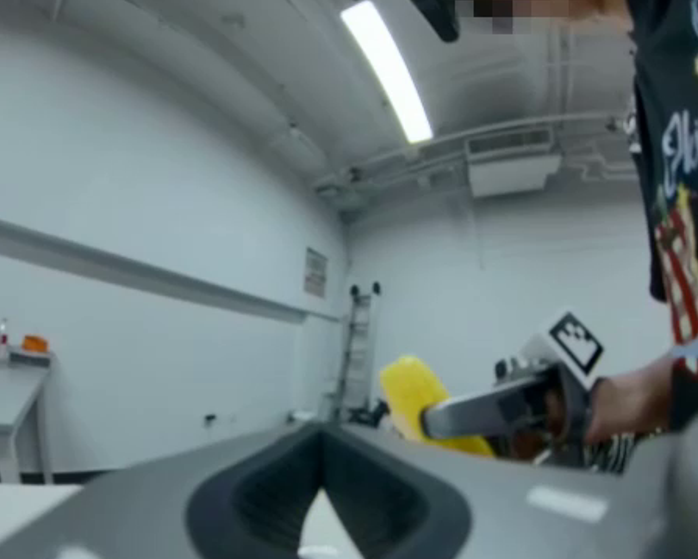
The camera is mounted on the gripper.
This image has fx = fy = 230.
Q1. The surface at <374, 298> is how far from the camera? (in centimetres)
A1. 305.0 centimetres

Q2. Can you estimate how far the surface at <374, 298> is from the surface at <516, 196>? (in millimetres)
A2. 2235 millimetres

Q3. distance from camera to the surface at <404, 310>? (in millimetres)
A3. 2930 millimetres

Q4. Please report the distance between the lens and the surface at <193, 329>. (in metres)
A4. 1.522 metres

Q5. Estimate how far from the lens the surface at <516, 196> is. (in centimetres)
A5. 264.9 centimetres

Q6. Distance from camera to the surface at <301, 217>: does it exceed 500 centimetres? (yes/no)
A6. no

